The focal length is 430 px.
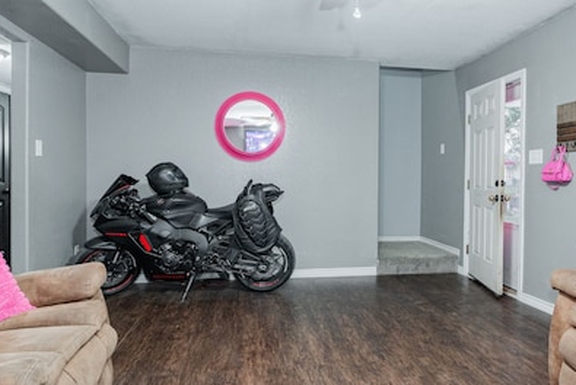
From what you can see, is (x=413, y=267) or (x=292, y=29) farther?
(x=413, y=267)

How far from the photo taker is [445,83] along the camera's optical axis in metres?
5.21

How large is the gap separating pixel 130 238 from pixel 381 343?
2.31m

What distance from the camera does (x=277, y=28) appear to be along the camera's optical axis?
370cm

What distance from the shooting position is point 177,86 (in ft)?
14.7

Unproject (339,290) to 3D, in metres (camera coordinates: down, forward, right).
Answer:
(0.93, 4.08, 0.50)

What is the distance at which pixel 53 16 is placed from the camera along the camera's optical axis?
2872 millimetres

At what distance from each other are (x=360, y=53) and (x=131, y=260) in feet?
9.76

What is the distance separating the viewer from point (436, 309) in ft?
11.4

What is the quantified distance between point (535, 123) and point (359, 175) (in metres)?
1.81

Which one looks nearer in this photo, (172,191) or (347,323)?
(347,323)

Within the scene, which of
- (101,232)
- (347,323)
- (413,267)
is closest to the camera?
(347,323)

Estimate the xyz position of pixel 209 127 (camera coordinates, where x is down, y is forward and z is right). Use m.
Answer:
(-0.66, 4.51, -0.78)

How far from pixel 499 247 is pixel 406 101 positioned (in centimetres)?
284

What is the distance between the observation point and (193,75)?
448 centimetres

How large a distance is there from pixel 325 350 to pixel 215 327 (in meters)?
0.88

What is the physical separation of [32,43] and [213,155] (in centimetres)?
176

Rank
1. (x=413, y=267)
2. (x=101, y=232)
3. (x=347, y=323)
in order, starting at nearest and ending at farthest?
(x=347, y=323) < (x=101, y=232) < (x=413, y=267)

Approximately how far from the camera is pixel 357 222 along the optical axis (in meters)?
4.66

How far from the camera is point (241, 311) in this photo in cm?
354

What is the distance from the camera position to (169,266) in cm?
390

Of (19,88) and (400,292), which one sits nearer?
(19,88)

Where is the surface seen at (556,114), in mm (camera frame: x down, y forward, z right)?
(-614, 3216, 2120)
